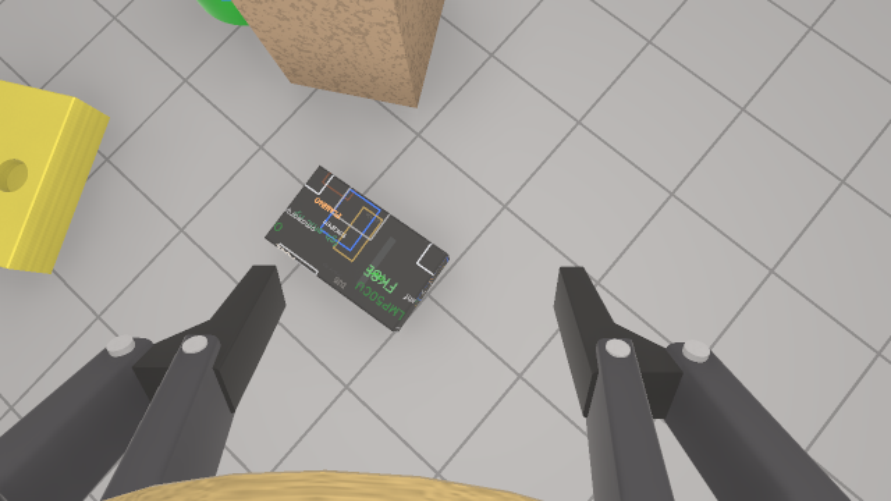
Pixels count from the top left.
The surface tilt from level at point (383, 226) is 0 deg.
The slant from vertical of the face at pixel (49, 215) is 0 deg.
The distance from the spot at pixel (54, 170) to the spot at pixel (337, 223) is 10.6 centimetres.
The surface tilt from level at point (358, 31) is 90 deg.
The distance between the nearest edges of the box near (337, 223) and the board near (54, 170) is 8.2 centimetres.
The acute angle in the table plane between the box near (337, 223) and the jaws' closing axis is 35 deg.
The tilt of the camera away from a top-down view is 9 deg.
